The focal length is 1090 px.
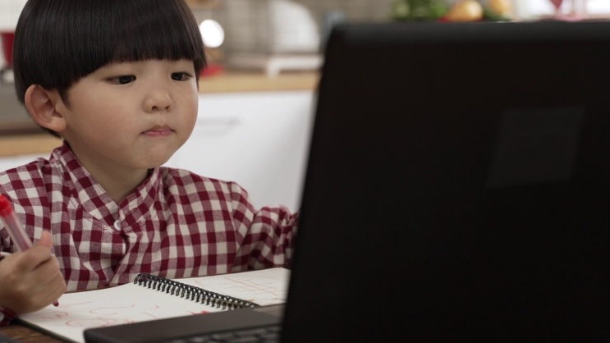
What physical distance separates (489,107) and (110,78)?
0.61 metres

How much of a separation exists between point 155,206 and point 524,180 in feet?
2.21

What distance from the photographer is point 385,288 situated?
604mm

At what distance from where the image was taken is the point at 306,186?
55cm

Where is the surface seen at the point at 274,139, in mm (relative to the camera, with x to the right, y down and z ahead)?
(-90, -95, 3196)

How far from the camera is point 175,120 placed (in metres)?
1.13

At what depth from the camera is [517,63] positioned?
1.95 ft

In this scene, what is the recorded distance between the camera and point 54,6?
1.13 metres

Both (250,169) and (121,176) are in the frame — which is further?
(250,169)

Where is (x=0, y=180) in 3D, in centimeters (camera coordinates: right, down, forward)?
(-32, 1, 113)

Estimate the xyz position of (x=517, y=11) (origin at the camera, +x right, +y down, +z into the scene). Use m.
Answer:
(0.67, -0.51, 3.46)

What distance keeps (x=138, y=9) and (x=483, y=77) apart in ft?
2.01

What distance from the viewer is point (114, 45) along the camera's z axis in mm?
1114

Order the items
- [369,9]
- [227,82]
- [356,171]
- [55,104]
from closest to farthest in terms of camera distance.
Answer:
1. [356,171]
2. [55,104]
3. [227,82]
4. [369,9]

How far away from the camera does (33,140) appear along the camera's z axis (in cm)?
272

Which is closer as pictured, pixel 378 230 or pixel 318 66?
pixel 378 230

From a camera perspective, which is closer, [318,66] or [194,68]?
[194,68]

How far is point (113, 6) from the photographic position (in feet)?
3.66

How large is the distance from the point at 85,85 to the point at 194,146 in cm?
190

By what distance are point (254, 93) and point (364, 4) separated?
1102mm

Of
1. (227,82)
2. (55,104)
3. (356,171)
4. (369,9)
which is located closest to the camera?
(356,171)

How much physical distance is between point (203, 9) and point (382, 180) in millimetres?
3186

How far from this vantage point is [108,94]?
1121 millimetres
